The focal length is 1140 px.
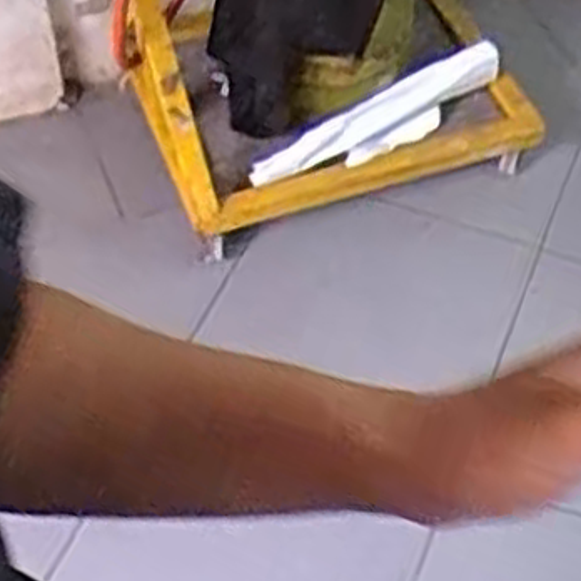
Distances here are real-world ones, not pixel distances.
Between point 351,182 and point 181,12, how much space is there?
1.208 feet

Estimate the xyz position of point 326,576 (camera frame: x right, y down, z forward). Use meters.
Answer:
(0.047, 0.372, 1.473)

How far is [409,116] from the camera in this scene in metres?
1.671

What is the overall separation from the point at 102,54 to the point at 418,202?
0.536m

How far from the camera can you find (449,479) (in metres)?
0.343

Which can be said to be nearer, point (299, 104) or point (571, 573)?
point (571, 573)

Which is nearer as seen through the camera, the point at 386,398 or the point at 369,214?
the point at 386,398

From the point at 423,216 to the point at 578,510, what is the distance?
532 millimetres

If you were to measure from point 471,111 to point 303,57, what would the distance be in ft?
0.865

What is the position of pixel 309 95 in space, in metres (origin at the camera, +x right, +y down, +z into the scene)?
(0.028, -0.280, 1.643)

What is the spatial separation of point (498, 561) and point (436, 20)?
2.881 ft

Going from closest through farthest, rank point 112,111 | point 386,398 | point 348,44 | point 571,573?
point 386,398 < point 571,573 < point 348,44 < point 112,111

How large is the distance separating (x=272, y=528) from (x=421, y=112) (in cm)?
63.3

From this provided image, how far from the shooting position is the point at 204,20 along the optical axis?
1714 mm

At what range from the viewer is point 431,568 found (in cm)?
145.4

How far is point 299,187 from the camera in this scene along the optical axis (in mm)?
1627

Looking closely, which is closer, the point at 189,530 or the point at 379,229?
the point at 189,530

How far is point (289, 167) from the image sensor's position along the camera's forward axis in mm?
1613

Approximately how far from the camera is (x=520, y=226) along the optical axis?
1696mm

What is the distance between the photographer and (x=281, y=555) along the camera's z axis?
58.81 inches

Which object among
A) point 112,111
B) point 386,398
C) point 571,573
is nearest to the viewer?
point 386,398

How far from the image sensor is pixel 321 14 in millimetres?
1610

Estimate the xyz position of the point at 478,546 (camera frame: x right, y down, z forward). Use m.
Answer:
(0.242, 0.331, 1.448)
